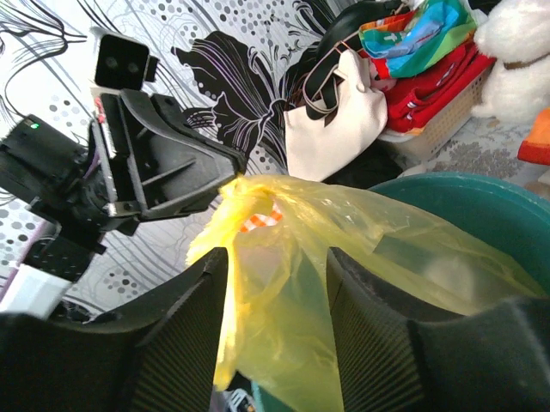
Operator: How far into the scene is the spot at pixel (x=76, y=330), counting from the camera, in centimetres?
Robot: 4.2 centimetres
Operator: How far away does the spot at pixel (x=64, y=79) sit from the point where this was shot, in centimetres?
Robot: 62.0 centimetres
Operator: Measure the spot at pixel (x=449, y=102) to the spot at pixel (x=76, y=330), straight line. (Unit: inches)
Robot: 26.5 inches
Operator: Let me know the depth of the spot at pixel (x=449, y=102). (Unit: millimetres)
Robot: 589 millimetres
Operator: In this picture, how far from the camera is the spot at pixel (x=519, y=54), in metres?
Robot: 0.510 metres
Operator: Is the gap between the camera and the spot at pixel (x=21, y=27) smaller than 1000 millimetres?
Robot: Yep
